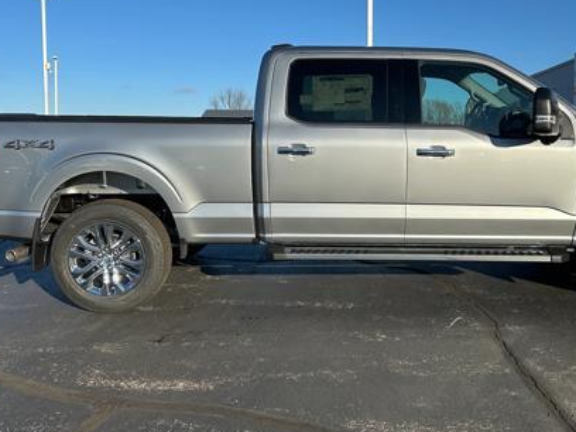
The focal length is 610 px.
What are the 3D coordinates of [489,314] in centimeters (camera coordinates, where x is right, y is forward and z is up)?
(163, 482, -79)

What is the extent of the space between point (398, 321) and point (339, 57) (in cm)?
223

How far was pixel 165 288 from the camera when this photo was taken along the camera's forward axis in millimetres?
5928

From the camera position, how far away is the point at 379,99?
4940 millimetres

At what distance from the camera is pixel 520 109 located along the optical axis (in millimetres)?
4848

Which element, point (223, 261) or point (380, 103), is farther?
point (223, 261)

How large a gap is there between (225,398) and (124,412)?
1.76ft

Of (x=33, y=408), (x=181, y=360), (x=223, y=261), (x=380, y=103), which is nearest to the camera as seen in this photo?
(x=33, y=408)

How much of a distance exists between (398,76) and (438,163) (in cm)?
81

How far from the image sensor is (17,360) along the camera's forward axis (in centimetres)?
423

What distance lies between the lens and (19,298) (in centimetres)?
567

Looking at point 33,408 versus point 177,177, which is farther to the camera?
point 177,177

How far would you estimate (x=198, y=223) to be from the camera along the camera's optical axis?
5.05 metres

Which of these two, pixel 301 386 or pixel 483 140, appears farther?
pixel 483 140

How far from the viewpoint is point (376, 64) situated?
4994 mm

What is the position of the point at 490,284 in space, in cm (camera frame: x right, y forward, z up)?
(194, 570, -66)

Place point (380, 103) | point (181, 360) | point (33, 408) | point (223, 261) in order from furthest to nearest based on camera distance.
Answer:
point (223, 261)
point (380, 103)
point (181, 360)
point (33, 408)

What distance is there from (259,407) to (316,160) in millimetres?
2103

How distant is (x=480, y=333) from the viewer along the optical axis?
439 cm

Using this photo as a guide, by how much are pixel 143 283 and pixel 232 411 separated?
1998mm

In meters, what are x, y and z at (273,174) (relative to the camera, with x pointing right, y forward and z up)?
(-0.11, 4.89, 0.34)

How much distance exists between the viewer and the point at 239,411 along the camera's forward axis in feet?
11.1

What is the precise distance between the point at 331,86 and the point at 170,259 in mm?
1965
